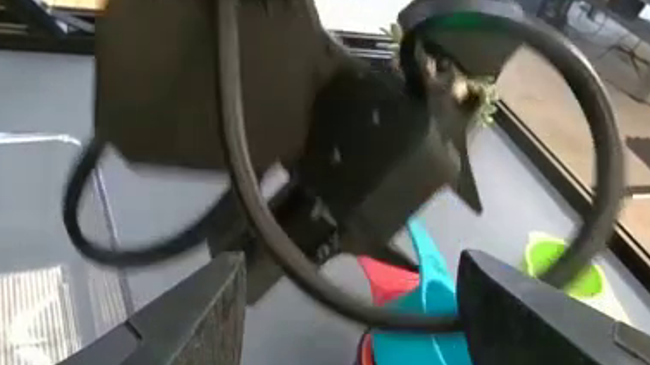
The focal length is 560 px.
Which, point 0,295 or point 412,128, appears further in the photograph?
point 0,295

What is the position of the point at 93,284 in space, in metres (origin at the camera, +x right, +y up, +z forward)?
(-0.154, -0.068, 0.369)

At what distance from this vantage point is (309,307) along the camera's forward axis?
0.40 metres

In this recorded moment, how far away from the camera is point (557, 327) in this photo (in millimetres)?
75

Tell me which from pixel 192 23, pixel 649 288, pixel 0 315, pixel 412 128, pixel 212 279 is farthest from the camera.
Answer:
pixel 649 288

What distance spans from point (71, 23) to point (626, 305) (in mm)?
603

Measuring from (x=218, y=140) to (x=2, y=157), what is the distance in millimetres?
224

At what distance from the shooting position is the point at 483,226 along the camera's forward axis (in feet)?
1.71

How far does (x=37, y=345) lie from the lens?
1.068 feet

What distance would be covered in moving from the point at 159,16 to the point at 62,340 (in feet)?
0.87

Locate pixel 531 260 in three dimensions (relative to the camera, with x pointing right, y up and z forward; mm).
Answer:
(168, -64, 458)

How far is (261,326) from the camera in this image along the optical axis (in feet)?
1.24

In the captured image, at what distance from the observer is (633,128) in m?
2.85

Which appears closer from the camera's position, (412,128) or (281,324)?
(412,128)

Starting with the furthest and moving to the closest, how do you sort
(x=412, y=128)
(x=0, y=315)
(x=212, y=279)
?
(x=0, y=315) → (x=412, y=128) → (x=212, y=279)

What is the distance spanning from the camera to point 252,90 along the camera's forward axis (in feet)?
0.50

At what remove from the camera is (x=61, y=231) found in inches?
15.64

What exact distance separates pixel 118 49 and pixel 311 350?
0.28 meters

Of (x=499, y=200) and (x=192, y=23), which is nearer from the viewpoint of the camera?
(x=192, y=23)

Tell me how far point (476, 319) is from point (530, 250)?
1.278ft

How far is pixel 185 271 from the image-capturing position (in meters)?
0.40

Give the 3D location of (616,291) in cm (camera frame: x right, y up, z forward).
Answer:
(25.6, -9.6, 49.6)
